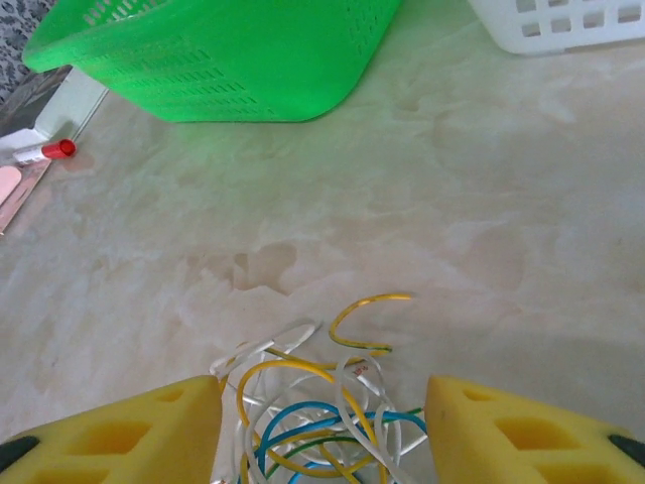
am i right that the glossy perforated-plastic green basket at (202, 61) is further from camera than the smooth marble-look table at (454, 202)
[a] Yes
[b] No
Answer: a
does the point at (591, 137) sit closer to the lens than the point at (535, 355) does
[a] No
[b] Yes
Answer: a
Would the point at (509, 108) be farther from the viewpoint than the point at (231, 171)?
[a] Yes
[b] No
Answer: b
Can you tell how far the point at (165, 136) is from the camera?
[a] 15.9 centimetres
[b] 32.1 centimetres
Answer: b
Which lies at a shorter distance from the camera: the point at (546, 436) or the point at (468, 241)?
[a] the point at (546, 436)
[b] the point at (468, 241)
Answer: a
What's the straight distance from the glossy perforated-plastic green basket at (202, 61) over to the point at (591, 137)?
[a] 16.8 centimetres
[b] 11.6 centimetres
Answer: a
